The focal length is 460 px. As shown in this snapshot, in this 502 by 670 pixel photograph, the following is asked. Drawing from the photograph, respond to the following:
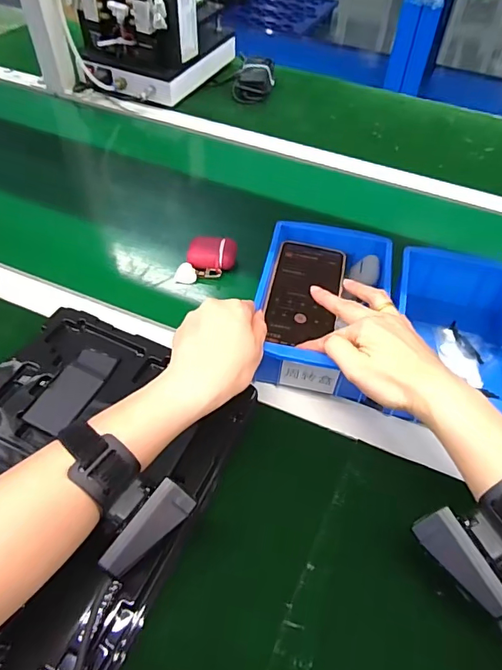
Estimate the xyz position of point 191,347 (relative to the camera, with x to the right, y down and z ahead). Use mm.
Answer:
(-45, 10, 349)

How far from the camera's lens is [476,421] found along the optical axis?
301 mm

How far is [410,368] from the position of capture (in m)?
0.33

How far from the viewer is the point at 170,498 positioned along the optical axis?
30.4cm

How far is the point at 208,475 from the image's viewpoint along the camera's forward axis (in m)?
0.36

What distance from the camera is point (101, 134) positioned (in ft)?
2.85

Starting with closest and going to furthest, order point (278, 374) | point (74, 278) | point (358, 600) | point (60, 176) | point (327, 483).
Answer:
point (358, 600), point (327, 483), point (278, 374), point (60, 176), point (74, 278)

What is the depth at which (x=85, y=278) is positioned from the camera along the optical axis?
3.396ft

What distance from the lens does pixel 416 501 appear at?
372mm

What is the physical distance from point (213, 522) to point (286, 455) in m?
0.09

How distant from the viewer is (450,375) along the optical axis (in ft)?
1.07

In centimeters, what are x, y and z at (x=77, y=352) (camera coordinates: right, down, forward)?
(-16.0, 1.8, 42.9)

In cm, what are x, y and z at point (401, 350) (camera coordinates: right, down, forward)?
(11.3, 1.2, 34.0)

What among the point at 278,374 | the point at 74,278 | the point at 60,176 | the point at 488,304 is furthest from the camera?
the point at 74,278

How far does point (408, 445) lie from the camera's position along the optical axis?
40.3 centimetres

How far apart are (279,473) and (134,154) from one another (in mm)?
741

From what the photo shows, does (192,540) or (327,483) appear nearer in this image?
(192,540)

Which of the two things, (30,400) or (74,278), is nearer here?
(30,400)

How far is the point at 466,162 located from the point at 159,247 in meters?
0.64

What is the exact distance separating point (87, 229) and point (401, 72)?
1.70 m

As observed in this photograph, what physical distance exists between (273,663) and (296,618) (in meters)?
0.03

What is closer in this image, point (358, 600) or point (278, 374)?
point (358, 600)

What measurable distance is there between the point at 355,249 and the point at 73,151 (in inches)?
25.62
